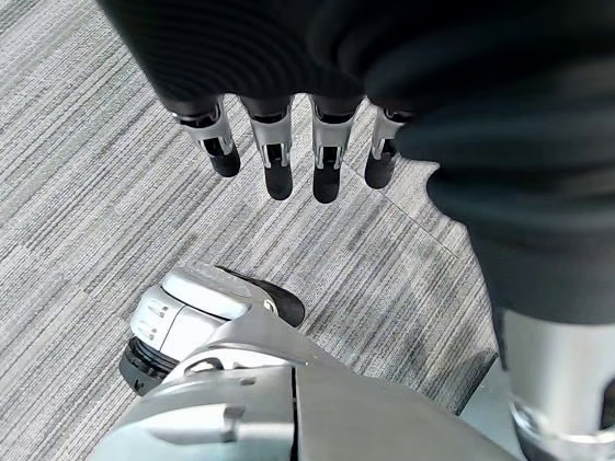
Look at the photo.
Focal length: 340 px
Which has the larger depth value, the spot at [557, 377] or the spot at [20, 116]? the spot at [20, 116]
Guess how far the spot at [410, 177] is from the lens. 63.7 centimetres
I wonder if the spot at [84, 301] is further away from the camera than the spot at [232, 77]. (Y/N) Y
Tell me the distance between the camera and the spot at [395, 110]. 7.2 centimetres
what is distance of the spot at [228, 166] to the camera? 18.0 centimetres
